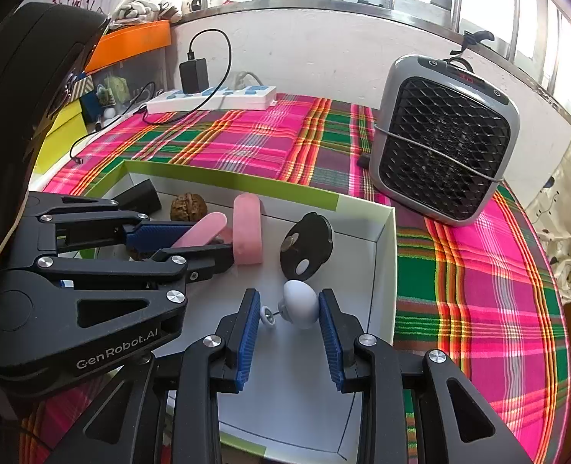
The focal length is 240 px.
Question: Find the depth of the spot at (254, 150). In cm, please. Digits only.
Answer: 24.9

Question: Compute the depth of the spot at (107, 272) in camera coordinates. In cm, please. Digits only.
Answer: 6.8

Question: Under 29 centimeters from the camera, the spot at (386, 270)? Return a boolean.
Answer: true

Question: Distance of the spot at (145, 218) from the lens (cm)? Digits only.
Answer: 12.3

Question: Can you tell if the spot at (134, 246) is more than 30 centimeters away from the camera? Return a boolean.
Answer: false

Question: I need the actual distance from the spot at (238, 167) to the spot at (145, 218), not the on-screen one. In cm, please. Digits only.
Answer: 11.9

